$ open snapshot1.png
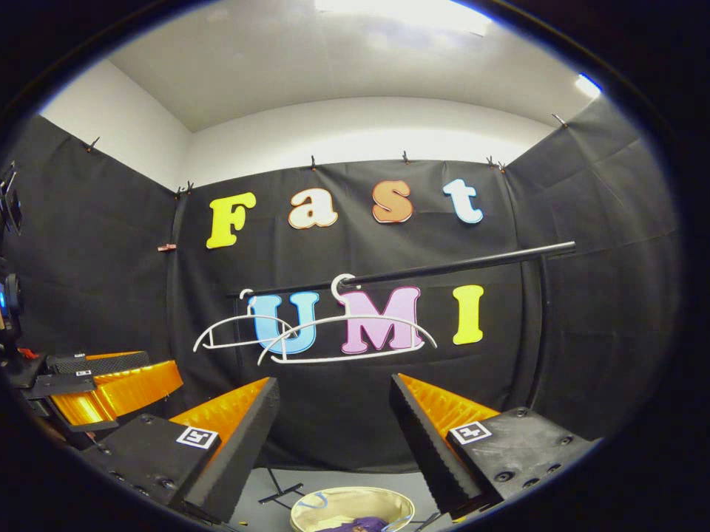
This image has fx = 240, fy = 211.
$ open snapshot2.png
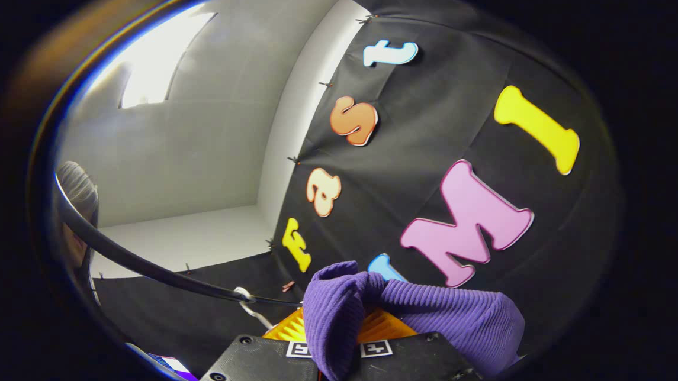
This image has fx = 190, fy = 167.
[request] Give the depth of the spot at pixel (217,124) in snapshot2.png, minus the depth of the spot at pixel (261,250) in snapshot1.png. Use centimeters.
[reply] 59.3
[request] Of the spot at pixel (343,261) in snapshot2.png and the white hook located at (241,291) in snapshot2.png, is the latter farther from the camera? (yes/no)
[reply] No
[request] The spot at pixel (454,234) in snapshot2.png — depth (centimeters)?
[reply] 42.6
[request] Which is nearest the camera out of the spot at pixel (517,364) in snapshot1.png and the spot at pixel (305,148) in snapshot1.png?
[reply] spot at pixel (517,364) in snapshot1.png
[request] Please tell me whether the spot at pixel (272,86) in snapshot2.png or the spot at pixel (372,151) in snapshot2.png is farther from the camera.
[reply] spot at pixel (272,86) in snapshot2.png
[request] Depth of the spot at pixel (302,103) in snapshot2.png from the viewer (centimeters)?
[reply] 160.0
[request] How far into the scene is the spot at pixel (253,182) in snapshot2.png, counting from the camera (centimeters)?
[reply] 240.9
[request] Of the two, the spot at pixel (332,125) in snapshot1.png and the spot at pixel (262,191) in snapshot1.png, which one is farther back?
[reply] spot at pixel (332,125) in snapshot1.png
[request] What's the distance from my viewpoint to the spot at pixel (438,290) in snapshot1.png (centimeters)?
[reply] 97.2
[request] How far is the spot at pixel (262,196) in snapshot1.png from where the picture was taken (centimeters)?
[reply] 108.2
